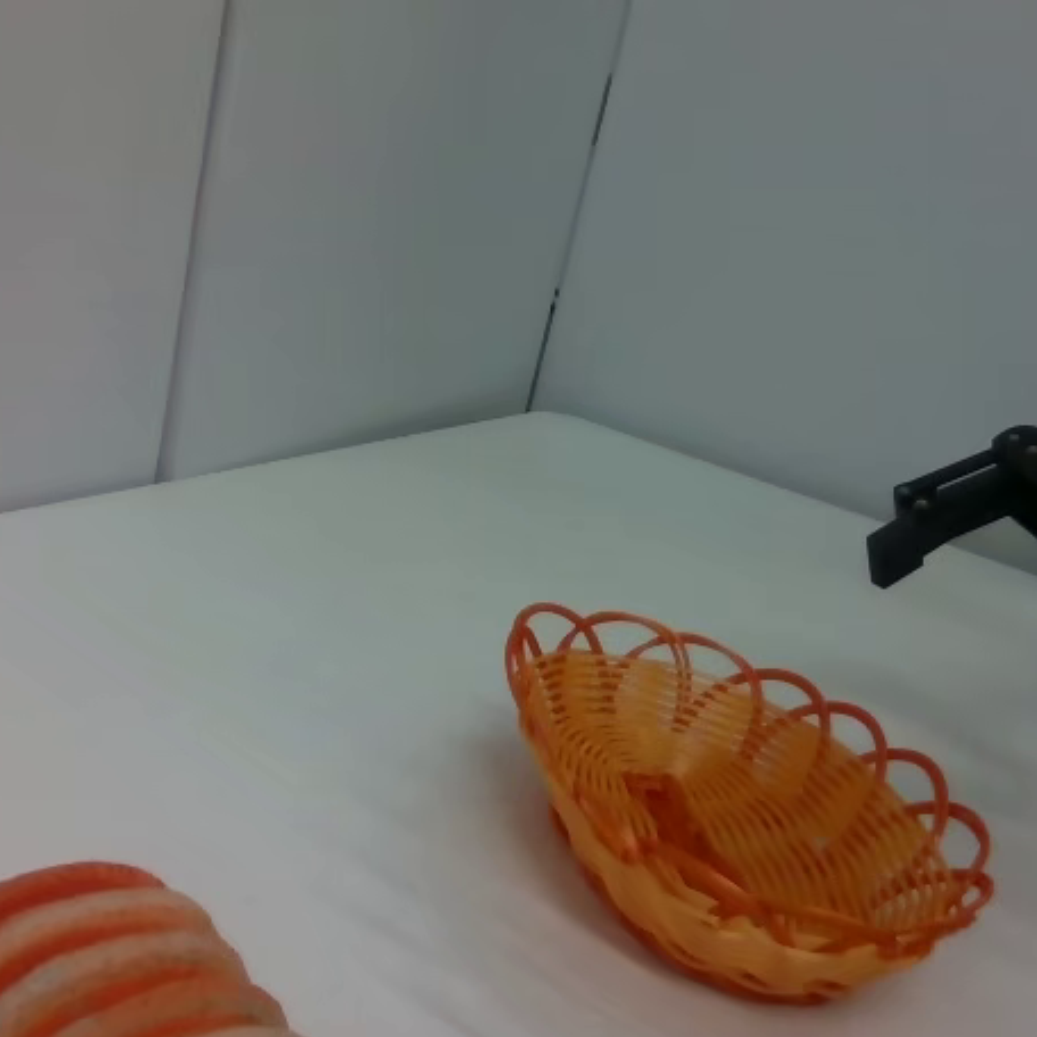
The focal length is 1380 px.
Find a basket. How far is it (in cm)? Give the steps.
Position in the image: (753, 847)
Opposite edges: (516, 703), (947, 934)
Apparent size = √((947 − 516)² + (934 − 703)²) = 489 px
Real size ≈ 14.3 cm
Depth = focal length × real size / apparent size = 1380 × 14.3 / 489 = 40.4 cm
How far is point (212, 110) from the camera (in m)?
0.586
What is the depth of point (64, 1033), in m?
0.242
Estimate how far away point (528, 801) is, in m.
0.435
